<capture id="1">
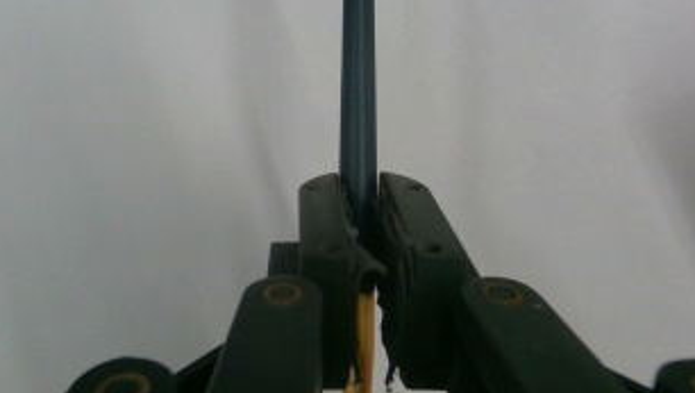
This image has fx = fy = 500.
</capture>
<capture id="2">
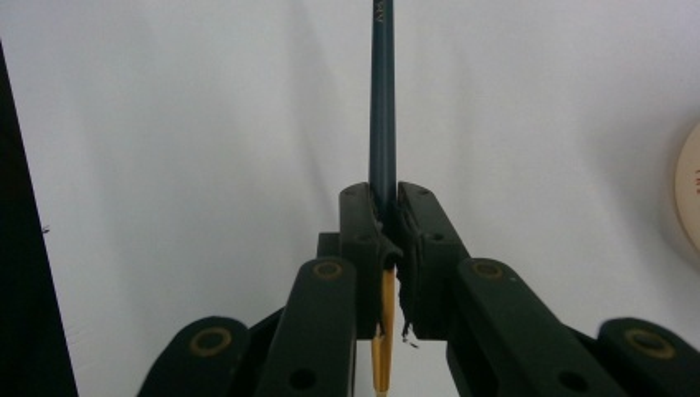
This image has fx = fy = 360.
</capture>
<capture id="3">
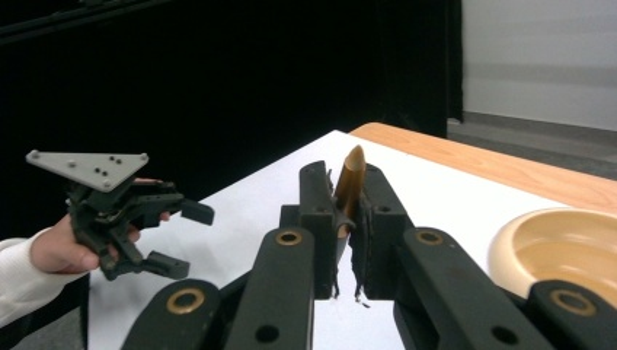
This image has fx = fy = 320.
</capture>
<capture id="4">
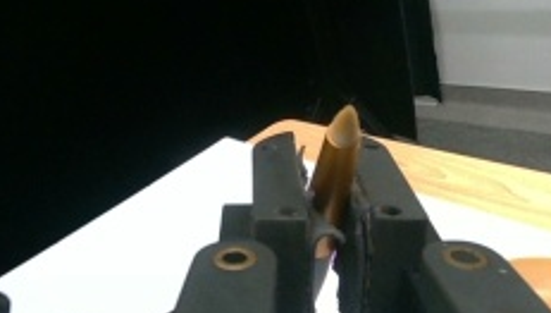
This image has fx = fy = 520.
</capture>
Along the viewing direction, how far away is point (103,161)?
48.0 inches.

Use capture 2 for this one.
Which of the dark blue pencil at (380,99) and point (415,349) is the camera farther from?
Point (415,349).

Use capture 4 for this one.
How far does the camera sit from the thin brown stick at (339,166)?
3.5 inches.

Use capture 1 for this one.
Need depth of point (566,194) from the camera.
7.3 inches.

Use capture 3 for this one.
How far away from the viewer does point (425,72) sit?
51.7 inches.

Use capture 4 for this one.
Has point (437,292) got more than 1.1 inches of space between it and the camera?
Yep.

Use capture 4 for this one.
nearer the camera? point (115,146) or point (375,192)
Point (375,192).

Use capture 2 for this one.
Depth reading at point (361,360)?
6.5 inches.

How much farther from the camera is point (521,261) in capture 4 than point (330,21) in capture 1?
2.2 inches.

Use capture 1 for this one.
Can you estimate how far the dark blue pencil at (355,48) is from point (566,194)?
4.8 inches.

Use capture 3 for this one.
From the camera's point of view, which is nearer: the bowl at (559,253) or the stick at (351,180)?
The stick.

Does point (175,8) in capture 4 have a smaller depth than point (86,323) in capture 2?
Nope.

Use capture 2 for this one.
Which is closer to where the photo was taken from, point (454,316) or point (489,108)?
Point (454,316).

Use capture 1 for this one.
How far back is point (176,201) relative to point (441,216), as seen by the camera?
3.2 inches.

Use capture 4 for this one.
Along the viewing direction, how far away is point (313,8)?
57.3 inches.

